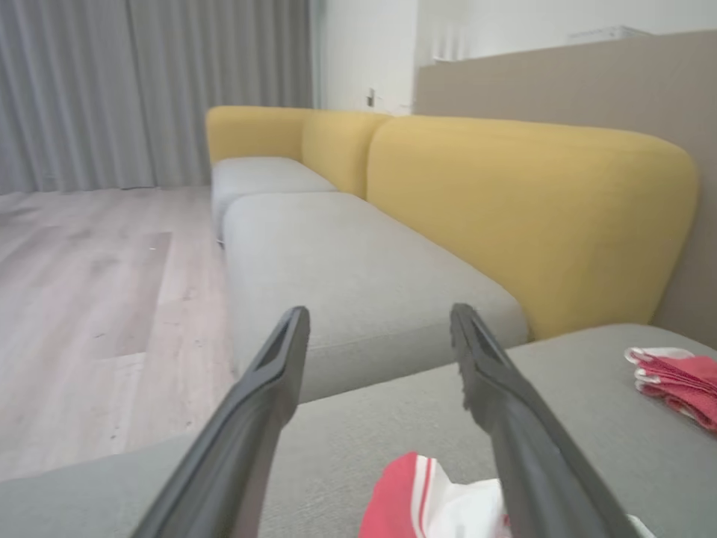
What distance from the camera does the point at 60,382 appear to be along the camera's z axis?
97.0 centimetres

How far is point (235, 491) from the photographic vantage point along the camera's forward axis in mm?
58

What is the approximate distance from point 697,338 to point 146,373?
54.06 inches

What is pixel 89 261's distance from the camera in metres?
1.735

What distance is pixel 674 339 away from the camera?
0.589m

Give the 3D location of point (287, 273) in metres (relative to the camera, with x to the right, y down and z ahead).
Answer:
(-0.153, 0.011, 0.795)

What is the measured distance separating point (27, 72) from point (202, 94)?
4.019 ft

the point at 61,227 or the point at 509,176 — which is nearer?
the point at 509,176

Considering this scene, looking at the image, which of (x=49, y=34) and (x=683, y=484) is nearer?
(x=683, y=484)

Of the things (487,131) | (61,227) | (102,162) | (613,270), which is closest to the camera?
(613,270)

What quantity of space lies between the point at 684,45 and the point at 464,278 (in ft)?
2.207

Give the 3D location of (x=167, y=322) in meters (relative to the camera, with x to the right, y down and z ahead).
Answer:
(-0.652, 0.183, 1.265)

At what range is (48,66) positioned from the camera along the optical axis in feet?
9.083

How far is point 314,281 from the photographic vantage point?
0.752 meters

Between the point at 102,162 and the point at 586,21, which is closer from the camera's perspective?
the point at 586,21

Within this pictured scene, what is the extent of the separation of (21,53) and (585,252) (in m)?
3.854

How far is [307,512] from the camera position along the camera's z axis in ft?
0.969

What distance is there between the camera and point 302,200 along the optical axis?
1.396 meters

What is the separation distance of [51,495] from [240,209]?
1097mm

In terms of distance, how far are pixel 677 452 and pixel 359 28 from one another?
2.617 meters

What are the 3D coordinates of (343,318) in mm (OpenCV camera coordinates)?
(-25, 88, 644)

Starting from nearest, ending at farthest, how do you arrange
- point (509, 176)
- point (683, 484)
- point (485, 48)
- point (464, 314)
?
1. point (464, 314)
2. point (683, 484)
3. point (509, 176)
4. point (485, 48)

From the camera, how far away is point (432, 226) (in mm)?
1147
